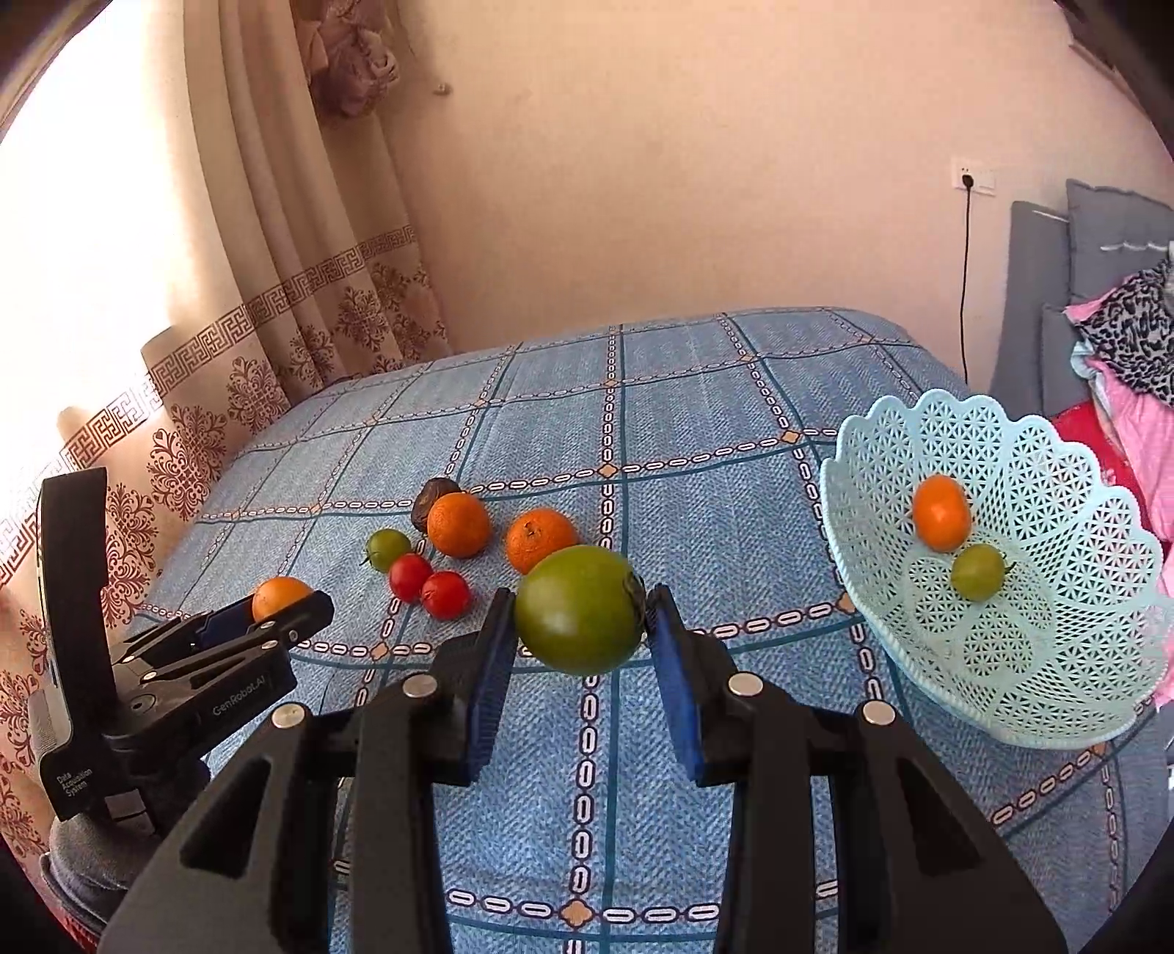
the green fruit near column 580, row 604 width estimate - 3.3 centimetres
